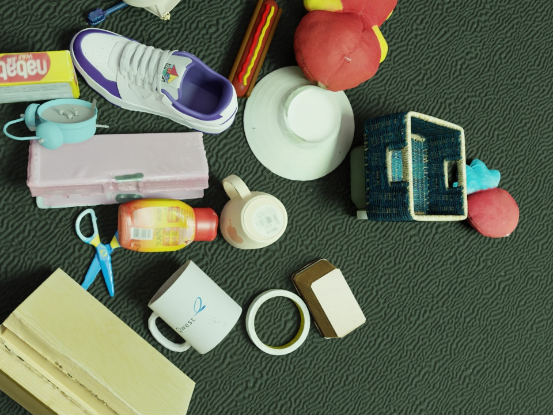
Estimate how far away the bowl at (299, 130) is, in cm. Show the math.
Opposite edges: (298, 66), (298, 180)
Actual size ≈ 16.8 cm
Apparent size = 180 - 66 = 114 px
Focal length ≈ 530 px
Depth = focal length · actual size / apparent size = 530 · 16.8 / 114 = 78.1 cm
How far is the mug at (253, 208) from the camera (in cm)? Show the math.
Opposite edges: (236, 175), (236, 247)
Actual size ≈ 10.0 cm
Apparent size = 247 - 175 = 72 px
Depth = focal length · actual size / apparent size = 530 · 10.0 / 72 = 73.6 cm
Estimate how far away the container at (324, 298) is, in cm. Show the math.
Opposite edges: (309, 263), (348, 333)
Actual size ≈ 11.8 cm
Apparent size = √((348 - 309)² + (333 - 263)²) = 80 px
Depth = focal length · actual size / apparent size = 530 · 11.8 / 80 = 78.2 cm
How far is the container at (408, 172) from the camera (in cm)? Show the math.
Opposite edges: (414, 111), (414, 221)
Actual size ≈ 15.7 cm
Apparent size = 221 - 111 = 110 px
Depth = focal length · actual size / apparent size = 530 · 15.7 / 110 = 75.6 cm
